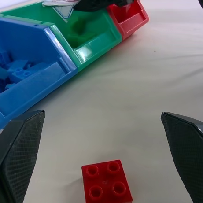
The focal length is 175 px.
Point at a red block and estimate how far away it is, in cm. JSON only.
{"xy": [106, 184], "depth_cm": 11.9}
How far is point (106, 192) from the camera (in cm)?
11.5
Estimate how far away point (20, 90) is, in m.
0.182
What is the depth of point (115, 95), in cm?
23.2
